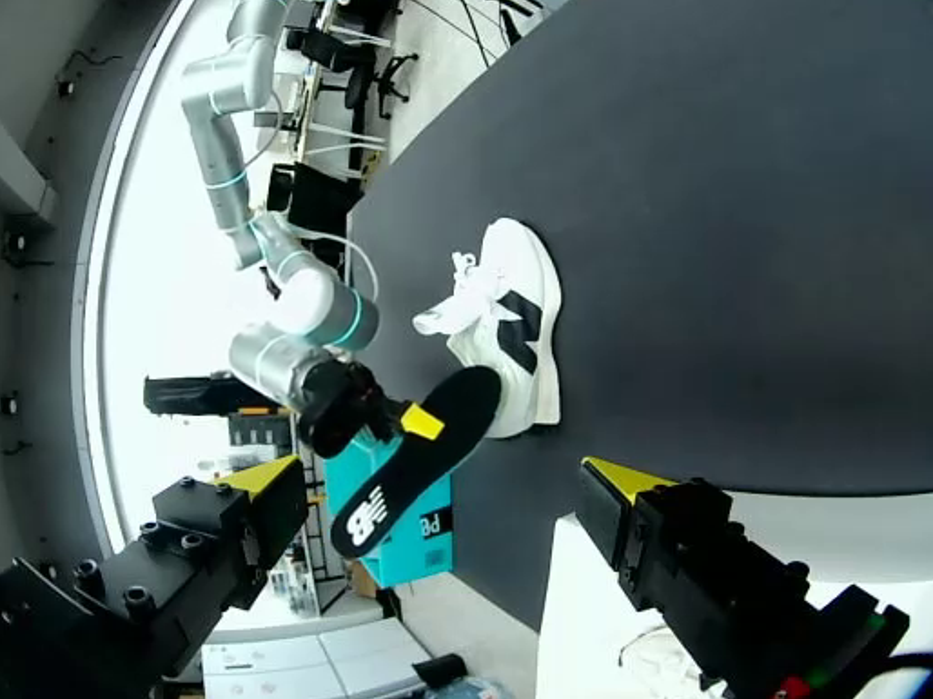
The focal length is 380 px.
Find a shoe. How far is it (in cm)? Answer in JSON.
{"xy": [510, 318], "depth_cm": 45.9}
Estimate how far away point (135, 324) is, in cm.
258.6
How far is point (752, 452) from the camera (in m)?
0.248
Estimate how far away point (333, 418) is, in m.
0.414
